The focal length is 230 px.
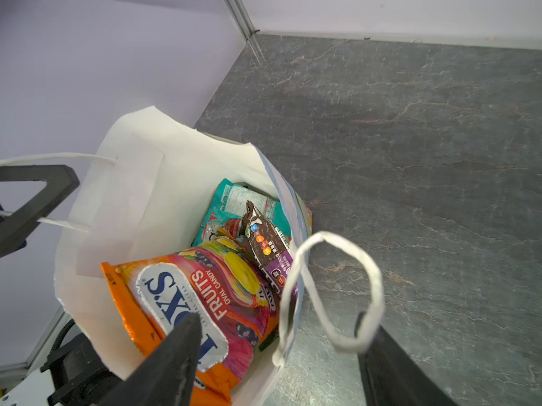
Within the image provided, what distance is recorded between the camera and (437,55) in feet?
1.362

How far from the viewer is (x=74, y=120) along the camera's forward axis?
0.470m

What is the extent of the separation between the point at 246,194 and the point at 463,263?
0.302 meters

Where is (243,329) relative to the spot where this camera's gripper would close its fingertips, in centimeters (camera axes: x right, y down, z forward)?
(-2.7, 5.4, 10.4)

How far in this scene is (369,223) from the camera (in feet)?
1.198

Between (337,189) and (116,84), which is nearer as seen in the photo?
(337,189)

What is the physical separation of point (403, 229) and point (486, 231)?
9.9 centimetres

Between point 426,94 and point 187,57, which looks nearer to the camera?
point 426,94

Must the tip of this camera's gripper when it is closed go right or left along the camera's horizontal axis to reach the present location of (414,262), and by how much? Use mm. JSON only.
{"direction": "right", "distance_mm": 203}

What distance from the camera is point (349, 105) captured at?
17.94 inches

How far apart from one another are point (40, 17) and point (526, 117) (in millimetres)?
794

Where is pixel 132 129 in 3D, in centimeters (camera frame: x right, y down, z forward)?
(-12.8, -6.4, 21.2)

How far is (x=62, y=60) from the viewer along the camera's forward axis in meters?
0.425

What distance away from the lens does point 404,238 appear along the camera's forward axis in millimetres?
338

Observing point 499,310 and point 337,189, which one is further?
point 337,189

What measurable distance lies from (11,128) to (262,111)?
0.467 meters

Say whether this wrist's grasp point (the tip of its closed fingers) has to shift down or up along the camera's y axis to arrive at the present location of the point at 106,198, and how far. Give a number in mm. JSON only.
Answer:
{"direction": "up", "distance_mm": 53}

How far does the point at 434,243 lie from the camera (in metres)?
0.322

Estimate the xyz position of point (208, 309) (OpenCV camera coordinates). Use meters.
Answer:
(-0.052, 0.083, 0.194)

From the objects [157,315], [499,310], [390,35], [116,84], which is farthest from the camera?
[116,84]

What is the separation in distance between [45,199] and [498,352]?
1.529 ft

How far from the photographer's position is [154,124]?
21.2 cm

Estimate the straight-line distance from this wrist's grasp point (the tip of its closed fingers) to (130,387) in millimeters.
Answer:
53

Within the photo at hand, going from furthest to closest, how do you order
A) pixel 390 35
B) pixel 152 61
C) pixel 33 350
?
pixel 33 350
pixel 152 61
pixel 390 35

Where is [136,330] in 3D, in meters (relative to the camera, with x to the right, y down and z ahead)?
(-0.090, 0.080, 0.157)

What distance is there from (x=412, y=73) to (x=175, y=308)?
0.520 m

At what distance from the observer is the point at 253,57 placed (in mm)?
635
